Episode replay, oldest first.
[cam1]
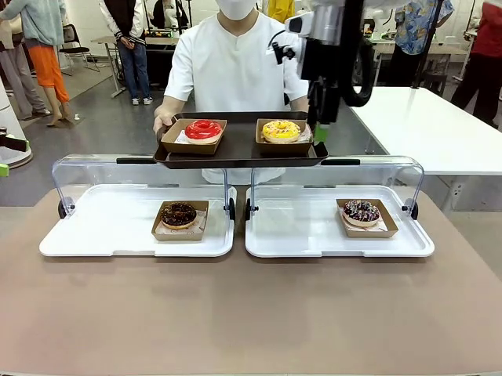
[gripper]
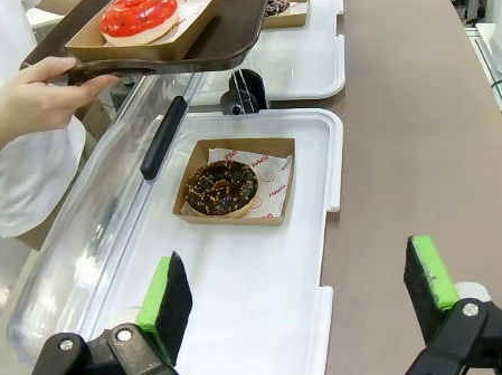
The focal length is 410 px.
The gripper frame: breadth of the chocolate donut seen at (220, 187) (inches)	3.7
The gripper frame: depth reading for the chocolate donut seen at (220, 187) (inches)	20.1
